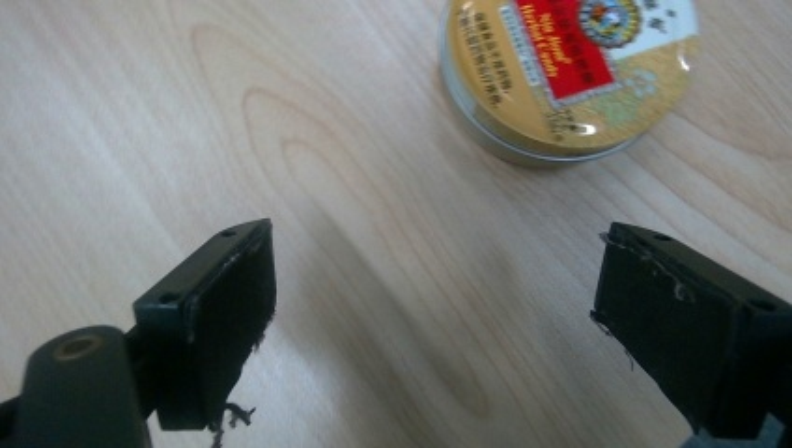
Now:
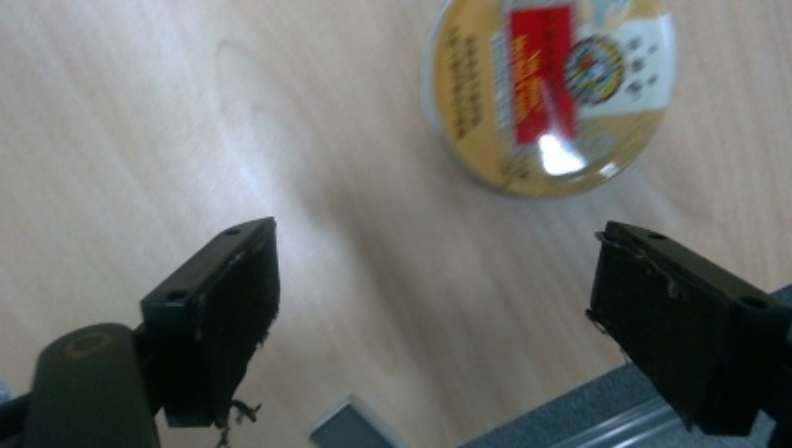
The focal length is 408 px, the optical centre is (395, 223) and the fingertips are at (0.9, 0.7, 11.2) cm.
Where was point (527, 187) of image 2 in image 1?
[582, 138]
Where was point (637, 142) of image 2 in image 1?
[683, 71]
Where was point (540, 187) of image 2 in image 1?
[596, 136]
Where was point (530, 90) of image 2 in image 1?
[551, 47]
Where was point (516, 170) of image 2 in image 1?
[564, 122]
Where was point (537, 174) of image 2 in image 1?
[587, 122]
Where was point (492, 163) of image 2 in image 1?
[537, 119]
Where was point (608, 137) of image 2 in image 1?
[647, 72]
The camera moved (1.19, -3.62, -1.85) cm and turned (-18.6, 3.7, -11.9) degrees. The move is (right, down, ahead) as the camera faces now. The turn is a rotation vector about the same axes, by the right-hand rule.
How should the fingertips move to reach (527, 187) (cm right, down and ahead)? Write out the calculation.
In image 1: (582, 138)
Lens distortion: small
Corrected for the turn = (582, 138) rotated by (18.6, -3.7, 11.9) degrees = (599, 34)
Shift in y = 34 − 187 = -153 px
Pixels from centre = 34 − 223 = -189 px
Depth = (focal length × move down − pixels from centre × move ahead) / shift = (408 × (-3.62) − (-189) × (-1.85)) / (-153) = (-1476.96 − 349.65) / (-153) = -1826.61 / (-153) = 11.9 cm
Right of the camera = (x − centre x) × depth / focal length = (527 − 395) × 11.9 / 408 = 3.9 cm
Down from the camera = (y − centre y) × depth / focal length = (187 − 223) × 11.9 / 408 = -1.1 cm
Offset = (right, down, depth) − fingertips = (3.9, -1.1, 11.9) − (0.9, 0.7, 11.2) = (3.0, -1.8, 0.7) cm
Between the fingers? maybe
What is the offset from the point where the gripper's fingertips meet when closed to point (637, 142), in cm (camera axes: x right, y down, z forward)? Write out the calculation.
In image 1: (683, 71)
Lens distortion: small
Corrected for the turn = (683, 71) rotated by (18.6, -3.7, 11.9) degrees = (731, -19)
Shift in y = -19 − 142 = -161 px
Pixels from centre = -19 − 223 = -242 px
Depth = (focal length × move down − pixels from centre × move ahead) / shift = (408 × (-3.62) − (-242) × (-1.85)) / (-161) = (-1476.96 − 447.7) / (-161) = -1924.66 / (-161) = 12.0 cm
Right of the camera = (x − centre x) × depth / focal length = (637 − 395) × 12.0 / 408 = 7.1 cm
Down from the camera = (y − centre y) × depth / focal length = (142 − 223) × 12.0 / 408 = -2.4 cm
Offset = (right, down, depth) − fingertips = (7.1, -2.4, 12.0) − (0.9, 0.7, 11.2) = (6.2, -3.1, 0.8) cm
Between the fingers? no
